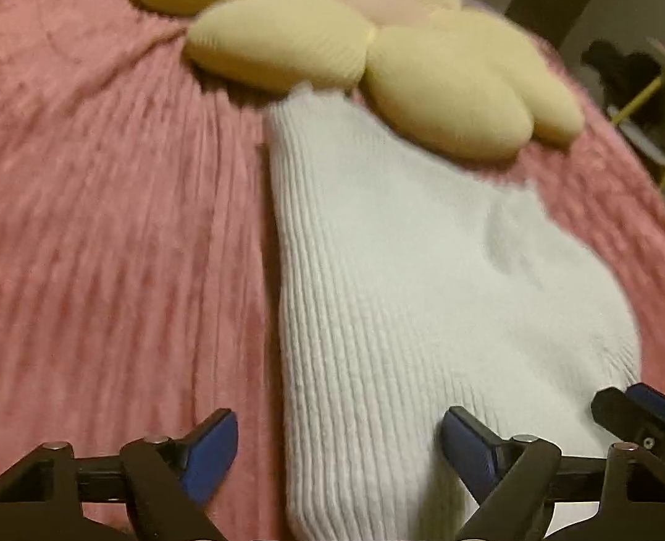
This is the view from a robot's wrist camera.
What depth would a depth sensor at the camera report for pixel <360, 502>? (Unit: cm)

13.3

I'd like to know which is nearer the camera: pixel <15, 195> or pixel <295, 324>.

pixel <295, 324>

camera to pixel <157, 54> distance pls
(Unit: cm)

35.0

What depth would a depth sensor at the camera report for pixel <591, 184>? (Unit: cm)

43.3

What's the range from the camera to pixel <4, 107>? (Unit: cm)

25.7

